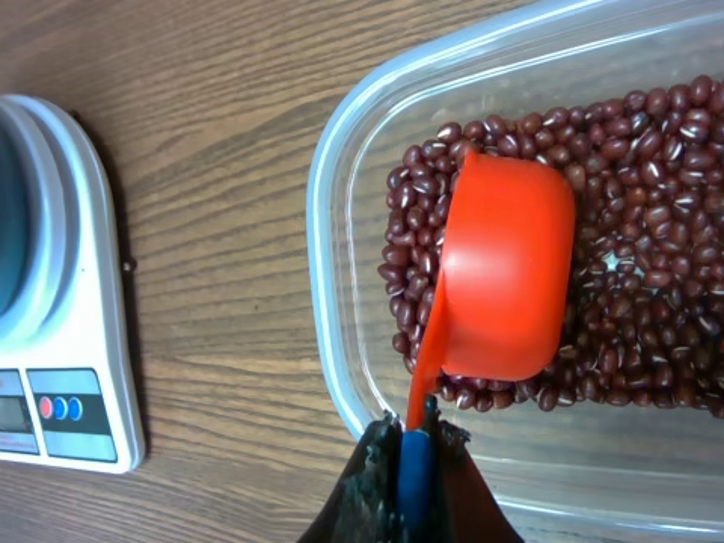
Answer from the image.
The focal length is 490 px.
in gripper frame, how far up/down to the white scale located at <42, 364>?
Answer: 9.5 cm down.
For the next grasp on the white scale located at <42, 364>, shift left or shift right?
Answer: Left.
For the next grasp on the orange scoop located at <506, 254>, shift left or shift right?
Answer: Right.
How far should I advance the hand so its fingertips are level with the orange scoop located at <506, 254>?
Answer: 3.7 cm.
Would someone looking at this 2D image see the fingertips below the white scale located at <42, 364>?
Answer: Yes.
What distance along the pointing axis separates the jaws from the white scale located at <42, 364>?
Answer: 15.9 cm.
